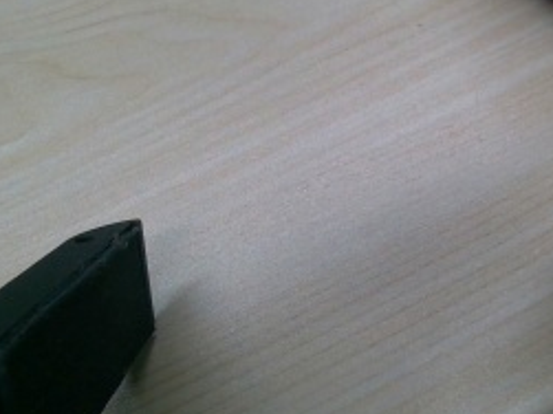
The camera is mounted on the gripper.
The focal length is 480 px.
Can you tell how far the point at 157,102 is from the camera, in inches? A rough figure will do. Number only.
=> 5
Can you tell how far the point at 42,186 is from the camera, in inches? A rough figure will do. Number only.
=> 5
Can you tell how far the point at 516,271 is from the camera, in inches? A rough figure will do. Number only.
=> 4
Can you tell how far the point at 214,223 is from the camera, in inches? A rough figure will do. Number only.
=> 4
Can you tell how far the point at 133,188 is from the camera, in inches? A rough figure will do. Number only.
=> 5
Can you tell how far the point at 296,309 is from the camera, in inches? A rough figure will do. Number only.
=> 4
